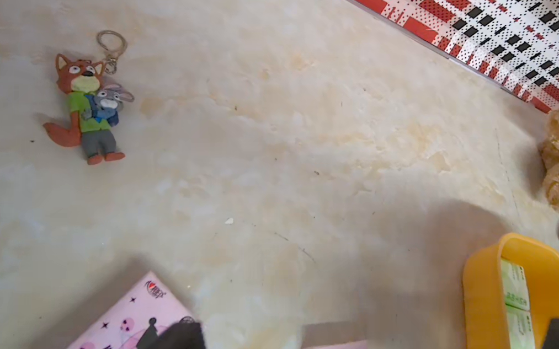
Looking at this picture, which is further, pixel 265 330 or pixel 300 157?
pixel 300 157

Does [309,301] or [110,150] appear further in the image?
[309,301]

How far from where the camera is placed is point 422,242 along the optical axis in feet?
1.394

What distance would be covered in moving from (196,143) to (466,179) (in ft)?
1.216

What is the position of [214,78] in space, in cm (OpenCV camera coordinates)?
(-5.9, -8.9, 37.7)

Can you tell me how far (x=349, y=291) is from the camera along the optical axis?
368 mm

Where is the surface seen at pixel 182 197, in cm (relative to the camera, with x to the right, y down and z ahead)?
(-7.2, 1.5, 33.2)

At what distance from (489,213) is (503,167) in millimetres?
106

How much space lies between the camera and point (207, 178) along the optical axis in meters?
0.344

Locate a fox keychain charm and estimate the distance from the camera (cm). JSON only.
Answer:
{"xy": [90, 101], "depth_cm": 30.7}

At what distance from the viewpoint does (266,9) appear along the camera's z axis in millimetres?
437

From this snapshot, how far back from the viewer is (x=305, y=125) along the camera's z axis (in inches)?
16.00

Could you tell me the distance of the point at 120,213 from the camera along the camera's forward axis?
31.1 centimetres

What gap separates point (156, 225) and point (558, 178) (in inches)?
22.23

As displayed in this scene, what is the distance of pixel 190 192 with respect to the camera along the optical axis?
33.5cm

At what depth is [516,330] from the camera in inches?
15.76

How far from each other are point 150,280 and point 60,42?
0.189 m

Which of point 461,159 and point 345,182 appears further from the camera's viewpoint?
point 461,159
